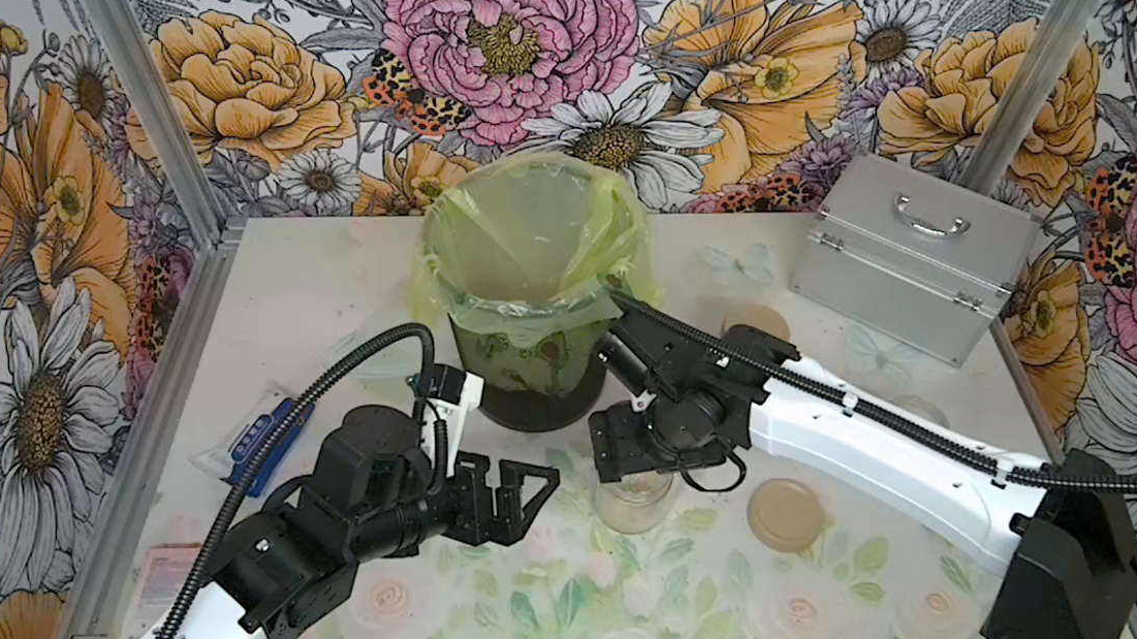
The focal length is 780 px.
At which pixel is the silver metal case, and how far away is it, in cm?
(925, 260), 98.4 cm
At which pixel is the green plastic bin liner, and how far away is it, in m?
(535, 250), 0.941 m
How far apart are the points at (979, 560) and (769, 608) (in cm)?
42.1
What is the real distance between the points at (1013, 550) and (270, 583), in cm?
45.7
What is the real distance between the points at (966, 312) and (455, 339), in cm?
63.7
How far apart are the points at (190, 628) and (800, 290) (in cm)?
90.4
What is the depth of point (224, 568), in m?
0.529
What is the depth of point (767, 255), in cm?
120.3
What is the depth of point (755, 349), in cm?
58.5
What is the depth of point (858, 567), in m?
0.892
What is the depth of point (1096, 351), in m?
0.972
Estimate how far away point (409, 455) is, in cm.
57.0
